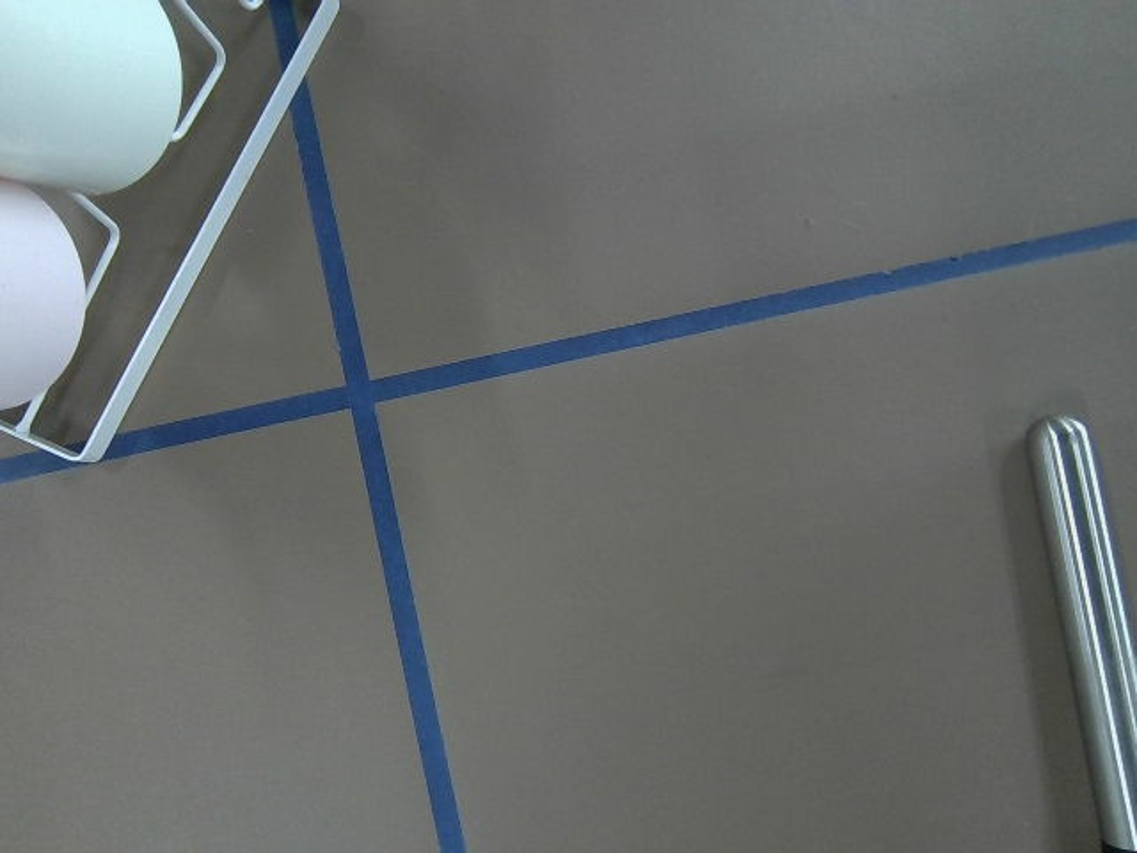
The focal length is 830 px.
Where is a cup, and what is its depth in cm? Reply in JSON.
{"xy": [41, 267], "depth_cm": 24.9}
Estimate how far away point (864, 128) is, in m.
0.370
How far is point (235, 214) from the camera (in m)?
0.356
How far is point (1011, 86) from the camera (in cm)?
37.5
